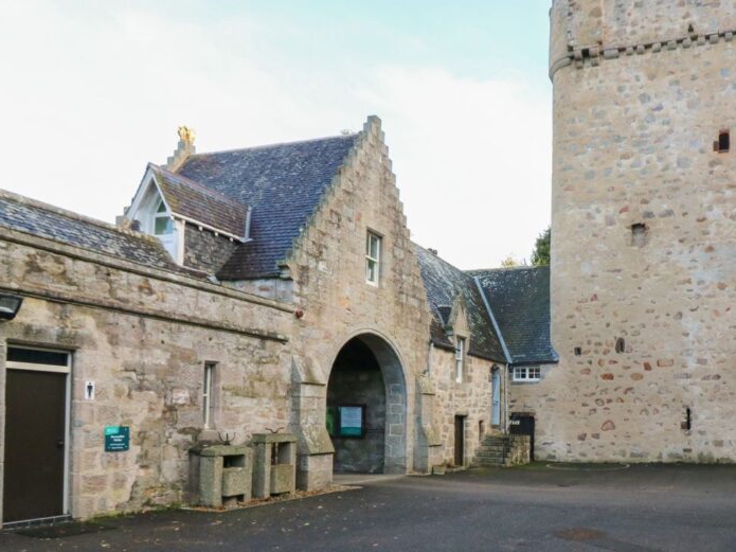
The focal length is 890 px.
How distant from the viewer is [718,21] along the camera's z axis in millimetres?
26554

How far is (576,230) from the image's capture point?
91.7 ft

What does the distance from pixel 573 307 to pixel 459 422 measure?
5.52 meters

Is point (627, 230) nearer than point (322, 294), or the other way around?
point (322, 294)

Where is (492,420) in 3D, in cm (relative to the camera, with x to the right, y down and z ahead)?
(395, 455, 2800)

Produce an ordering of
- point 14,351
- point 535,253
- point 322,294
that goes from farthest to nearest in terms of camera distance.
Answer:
1. point 535,253
2. point 322,294
3. point 14,351

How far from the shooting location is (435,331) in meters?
24.0

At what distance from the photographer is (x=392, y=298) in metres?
21.0

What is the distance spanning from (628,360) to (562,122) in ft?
25.9

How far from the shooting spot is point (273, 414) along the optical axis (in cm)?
1633

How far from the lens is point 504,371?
28546mm

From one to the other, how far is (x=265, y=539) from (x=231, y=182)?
36.8 feet

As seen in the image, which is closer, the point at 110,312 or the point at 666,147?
the point at 110,312

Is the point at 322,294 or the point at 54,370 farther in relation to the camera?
the point at 322,294

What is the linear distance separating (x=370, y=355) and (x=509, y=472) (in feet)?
17.4

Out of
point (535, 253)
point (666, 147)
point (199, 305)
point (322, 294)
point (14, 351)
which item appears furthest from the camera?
point (535, 253)

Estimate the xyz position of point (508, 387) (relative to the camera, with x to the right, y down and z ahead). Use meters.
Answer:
(4.55, 3.60, 28.64)

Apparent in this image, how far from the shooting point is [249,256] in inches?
691

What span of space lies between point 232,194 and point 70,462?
9.25m

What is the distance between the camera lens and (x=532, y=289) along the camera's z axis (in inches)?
1233

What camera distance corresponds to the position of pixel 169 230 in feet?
54.4

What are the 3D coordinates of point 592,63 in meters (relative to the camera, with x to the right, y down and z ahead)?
(7.16, -6.78, 28.20)

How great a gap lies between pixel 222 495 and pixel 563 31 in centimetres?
2047
